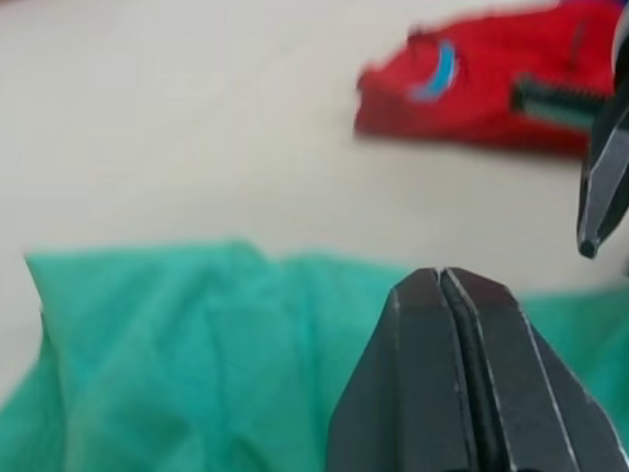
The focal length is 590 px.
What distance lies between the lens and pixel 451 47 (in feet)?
1.323

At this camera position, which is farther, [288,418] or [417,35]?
[417,35]

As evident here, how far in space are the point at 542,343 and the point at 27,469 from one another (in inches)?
6.00

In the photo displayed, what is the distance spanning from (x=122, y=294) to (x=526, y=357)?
16.5 centimetres

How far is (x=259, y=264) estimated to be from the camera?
225mm

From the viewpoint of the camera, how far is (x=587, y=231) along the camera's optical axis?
14.8 cm

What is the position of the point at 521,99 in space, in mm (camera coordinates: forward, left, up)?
(240, -86, 57)

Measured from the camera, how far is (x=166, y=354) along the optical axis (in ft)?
0.576

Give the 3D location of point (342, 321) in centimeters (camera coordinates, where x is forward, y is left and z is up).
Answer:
(19.9, -0.9, -2.9)

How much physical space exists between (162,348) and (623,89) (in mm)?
157

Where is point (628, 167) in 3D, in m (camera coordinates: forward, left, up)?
(0.153, -0.085, 0.019)

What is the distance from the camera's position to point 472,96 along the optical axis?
0.345 meters

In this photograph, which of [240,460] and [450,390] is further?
[240,460]

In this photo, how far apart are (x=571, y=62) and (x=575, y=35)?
3.3cm

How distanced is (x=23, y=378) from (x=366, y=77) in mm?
258

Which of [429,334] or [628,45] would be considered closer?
[429,334]

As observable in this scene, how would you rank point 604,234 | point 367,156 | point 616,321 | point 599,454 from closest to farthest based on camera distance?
point 599,454 < point 604,234 < point 616,321 < point 367,156

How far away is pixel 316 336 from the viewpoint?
0.619 ft

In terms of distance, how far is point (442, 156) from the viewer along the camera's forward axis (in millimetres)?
321

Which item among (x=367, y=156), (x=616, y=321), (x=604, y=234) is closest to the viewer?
(x=604, y=234)

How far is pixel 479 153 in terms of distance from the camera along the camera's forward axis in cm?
32.4

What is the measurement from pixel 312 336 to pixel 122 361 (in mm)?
56

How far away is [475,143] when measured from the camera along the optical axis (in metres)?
0.333
